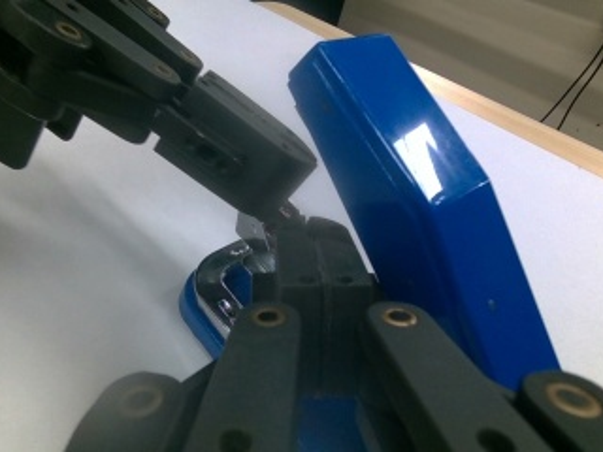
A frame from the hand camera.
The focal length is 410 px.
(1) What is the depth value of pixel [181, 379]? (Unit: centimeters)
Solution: 12.2 centimeters.
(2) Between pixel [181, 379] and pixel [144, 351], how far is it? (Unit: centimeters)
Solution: 1.6 centimeters.
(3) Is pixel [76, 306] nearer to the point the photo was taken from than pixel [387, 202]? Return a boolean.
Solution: False
